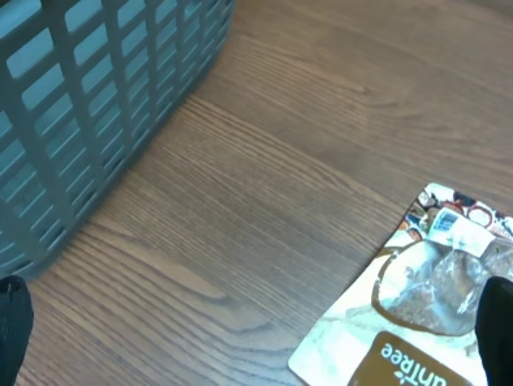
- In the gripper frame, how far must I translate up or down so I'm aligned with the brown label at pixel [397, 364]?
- down: 0.191m
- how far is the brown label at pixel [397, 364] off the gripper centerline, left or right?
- right: 0.106m
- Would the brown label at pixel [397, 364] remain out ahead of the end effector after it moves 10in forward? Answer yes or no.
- no
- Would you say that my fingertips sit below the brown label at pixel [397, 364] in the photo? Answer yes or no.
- no
